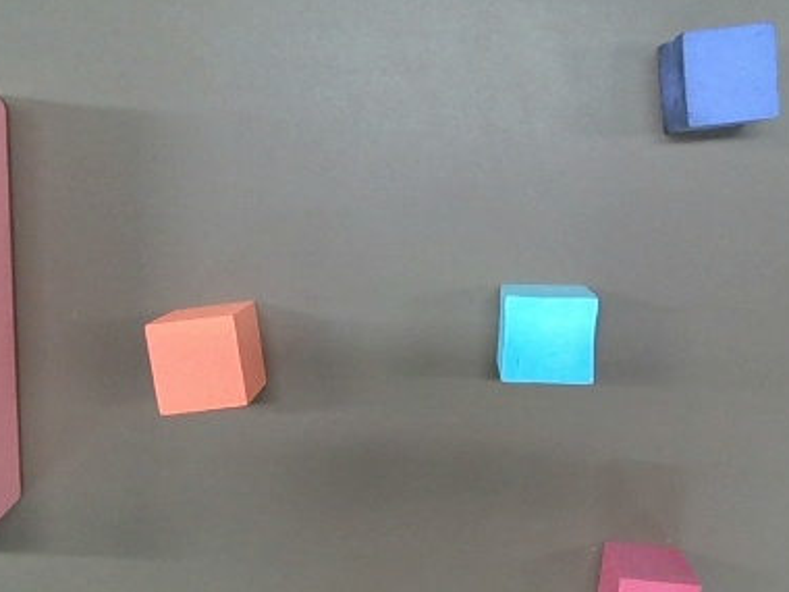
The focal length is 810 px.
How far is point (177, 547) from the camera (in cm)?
61.4
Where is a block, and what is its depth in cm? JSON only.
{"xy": [206, 350], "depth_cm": 52.7}
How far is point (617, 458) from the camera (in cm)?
60.5
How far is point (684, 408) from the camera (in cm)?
59.9
